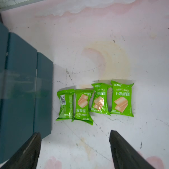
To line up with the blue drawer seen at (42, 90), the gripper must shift left.
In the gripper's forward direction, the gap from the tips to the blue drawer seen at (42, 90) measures 14.7 cm.
